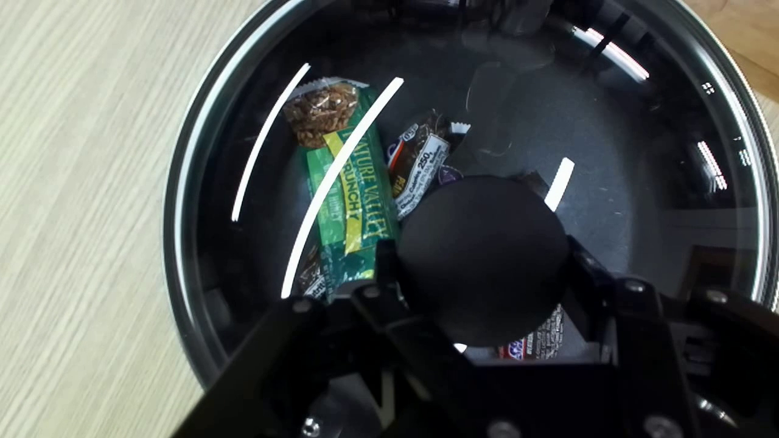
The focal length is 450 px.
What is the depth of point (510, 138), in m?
0.26
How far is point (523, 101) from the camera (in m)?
0.26
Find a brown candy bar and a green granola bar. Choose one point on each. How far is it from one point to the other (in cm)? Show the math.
Brown candy bar: at (423, 160), depth ≈ 24.2 cm
Green granola bar: at (359, 194), depth ≈ 22.3 cm
Difference across the image ≈ 3.8 cm
Depth difference = 24.2 − 22.3 = 1.9 cm
Total distance = √(difference across the image² + depth difference²) = √(3.8² + 1.9²) = 4.2 cm
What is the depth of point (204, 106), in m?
0.20
